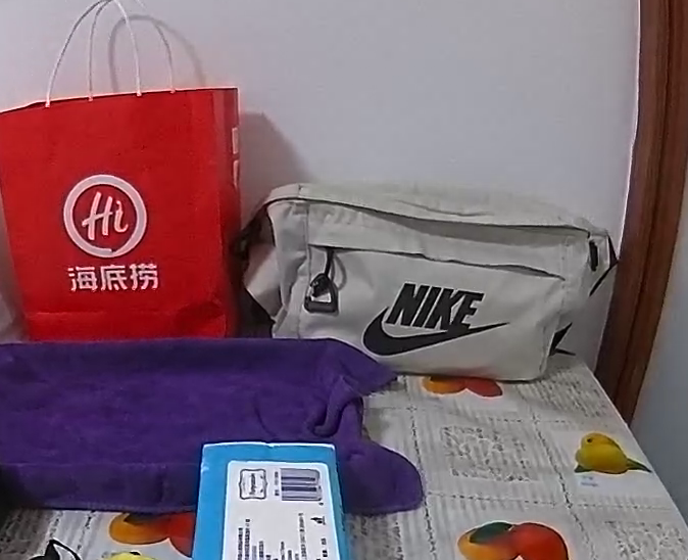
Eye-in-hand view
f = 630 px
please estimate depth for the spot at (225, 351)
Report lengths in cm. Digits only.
59.9
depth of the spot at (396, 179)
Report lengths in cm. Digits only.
73.2
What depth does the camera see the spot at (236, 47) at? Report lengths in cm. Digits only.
66.9
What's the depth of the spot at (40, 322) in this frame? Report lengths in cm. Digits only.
62.6
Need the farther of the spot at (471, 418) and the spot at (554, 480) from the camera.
spot at (471, 418)
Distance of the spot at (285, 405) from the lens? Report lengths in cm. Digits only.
55.2
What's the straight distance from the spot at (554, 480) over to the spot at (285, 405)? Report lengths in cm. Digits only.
24.6
